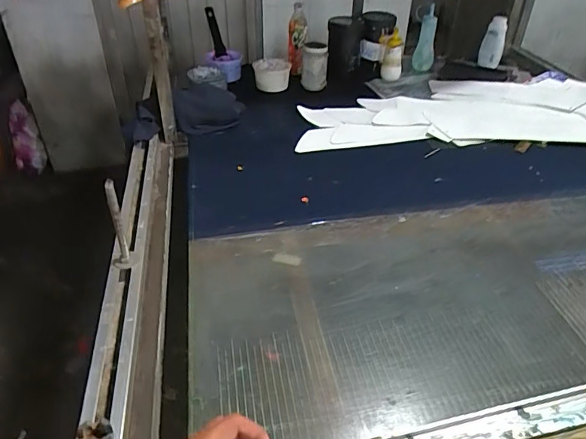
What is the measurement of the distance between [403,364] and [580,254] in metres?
0.44

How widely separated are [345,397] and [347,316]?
135mm

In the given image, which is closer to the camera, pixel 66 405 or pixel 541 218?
pixel 541 218

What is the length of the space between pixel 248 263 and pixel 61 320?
57.30 inches

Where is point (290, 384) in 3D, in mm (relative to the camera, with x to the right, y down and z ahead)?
(-3, 217, 607)

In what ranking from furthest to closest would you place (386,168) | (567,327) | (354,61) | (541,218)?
1. (354,61)
2. (386,168)
3. (541,218)
4. (567,327)

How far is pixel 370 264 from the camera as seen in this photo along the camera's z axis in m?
0.79

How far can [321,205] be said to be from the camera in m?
0.93

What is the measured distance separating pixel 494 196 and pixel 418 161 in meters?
0.19

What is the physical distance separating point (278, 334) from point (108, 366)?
23.6 cm

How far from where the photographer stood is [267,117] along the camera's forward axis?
1.29m

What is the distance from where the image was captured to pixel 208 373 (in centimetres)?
62.0

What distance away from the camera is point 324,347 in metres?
0.65

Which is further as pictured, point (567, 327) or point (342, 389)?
point (567, 327)

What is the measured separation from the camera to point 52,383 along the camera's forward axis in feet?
5.40

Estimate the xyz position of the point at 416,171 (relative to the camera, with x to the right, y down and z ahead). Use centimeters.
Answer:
(28.1, -11.0, 104.9)

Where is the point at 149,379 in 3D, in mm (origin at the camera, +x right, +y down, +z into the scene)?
(-191, 214, 615)

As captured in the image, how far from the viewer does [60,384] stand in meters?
1.65

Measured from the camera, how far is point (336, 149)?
3.819 ft

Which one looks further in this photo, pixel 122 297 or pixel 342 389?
pixel 122 297

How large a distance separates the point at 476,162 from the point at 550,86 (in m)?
0.47

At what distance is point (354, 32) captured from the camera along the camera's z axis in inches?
60.85

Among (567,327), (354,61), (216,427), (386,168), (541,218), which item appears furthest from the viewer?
(354,61)
